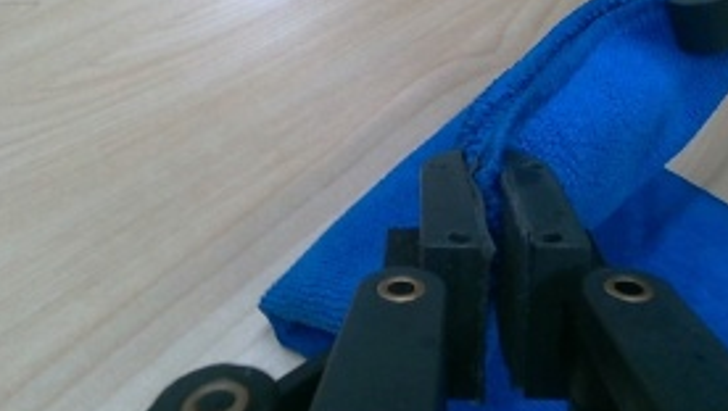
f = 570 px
Query: Distance of the point at (441, 241) relative to the point at (91, 233), in cm?
Result: 17.2
Query: Which of the point at (428, 277) and the point at (365, 35) is the camera farther from?
Result: point at (365, 35)
Query: Depth-wise, how much farther is the point at (91, 233) than the point at (470, 364), in cm?
Result: 13.2
Query: Range to the point at (259, 230), in cm?
Result: 21.3
Query: Tell me how far into the scene the point at (470, 3) sits, measured from the camera. Give it in cm.
Result: 27.8
Query: Camera distance of the point at (441, 241), in cm?
Result: 7.5
Query: How far is the point at (428, 277) from the point at (259, 230), in cm?
Result: 14.8
